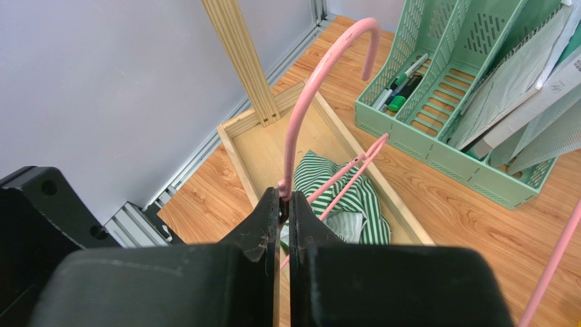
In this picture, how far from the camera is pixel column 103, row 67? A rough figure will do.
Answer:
49 centimetres
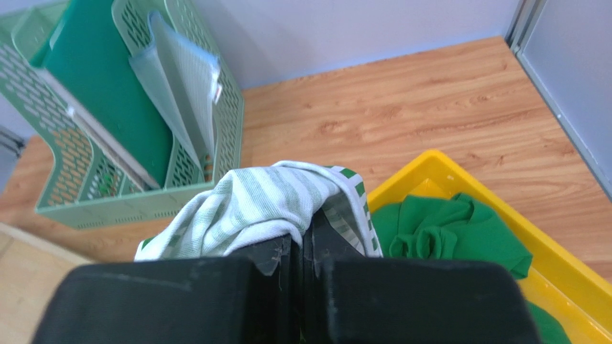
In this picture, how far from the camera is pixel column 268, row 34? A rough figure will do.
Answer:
59 centimetres
